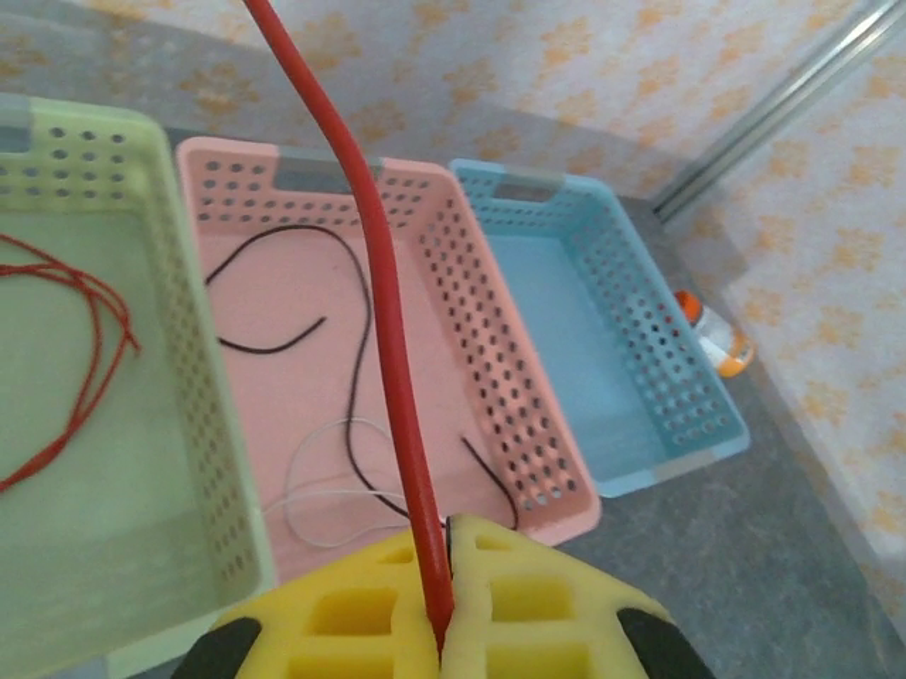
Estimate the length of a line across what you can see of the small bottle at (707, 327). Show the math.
Physical size ≈ 11.3 cm
Endpoints: (676, 292), (744, 368)
Apparent size = √((744 - 676)² + (368 - 292)²) = 102 px
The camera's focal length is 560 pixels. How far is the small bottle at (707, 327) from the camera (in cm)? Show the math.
Distance = focal length · physical size / apparent size = 560 · 11.3 / 102 = 62.0 cm
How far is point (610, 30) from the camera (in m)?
0.520
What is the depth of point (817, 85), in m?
0.647
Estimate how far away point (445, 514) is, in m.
0.388
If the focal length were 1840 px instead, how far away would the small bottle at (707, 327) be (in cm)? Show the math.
Distance = focal length · physical size / apparent size = 1840 · 11.3 / 102 = 203.8 cm
